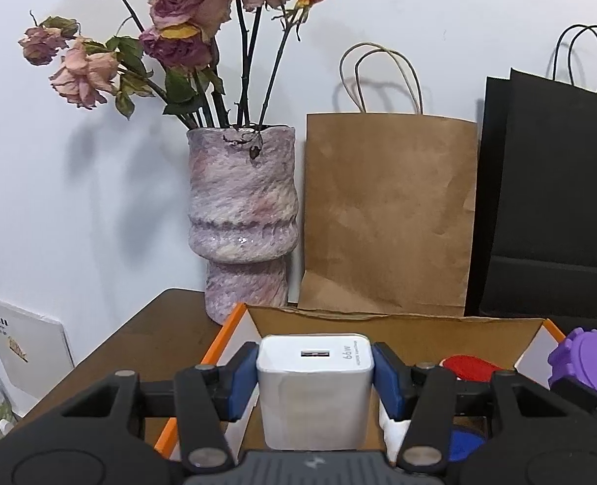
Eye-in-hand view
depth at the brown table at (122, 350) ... 0.38 meters
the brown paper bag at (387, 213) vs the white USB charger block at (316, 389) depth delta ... 0.29 meters
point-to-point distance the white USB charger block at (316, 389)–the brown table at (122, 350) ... 0.35 meters
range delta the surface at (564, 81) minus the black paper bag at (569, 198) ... 0.05 meters
